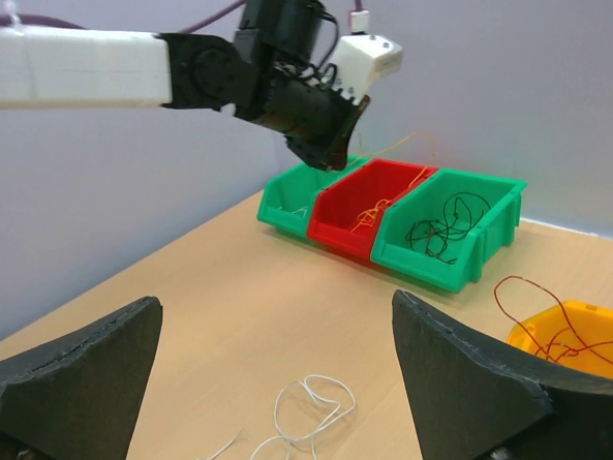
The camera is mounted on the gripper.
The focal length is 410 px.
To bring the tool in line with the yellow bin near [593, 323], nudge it right.
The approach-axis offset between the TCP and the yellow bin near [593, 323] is 0.08 m.
